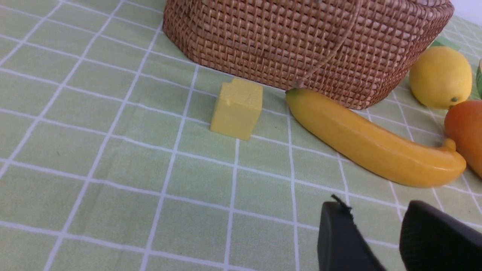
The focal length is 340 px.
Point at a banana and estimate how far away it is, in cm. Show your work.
Location: (371, 143)
Opposite edges: (292, 115), (461, 174)
Apparent size = √((461 - 292)² + (174 - 115)²) = 179 px
Actual size ≈ 15.6 cm
Distance from the camera = focal length × actual size / apparent size = 340 × 15.6 / 179 = 29.6 cm
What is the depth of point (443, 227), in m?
0.097
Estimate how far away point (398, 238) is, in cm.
11.5
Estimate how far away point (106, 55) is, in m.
0.302
